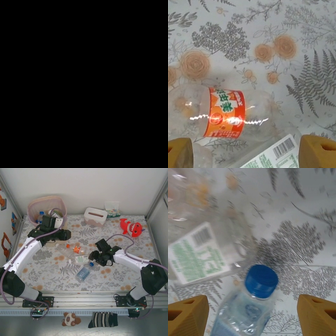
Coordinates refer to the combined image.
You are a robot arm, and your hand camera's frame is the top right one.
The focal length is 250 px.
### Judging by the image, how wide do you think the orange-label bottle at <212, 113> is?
Approximately 4.0 cm.

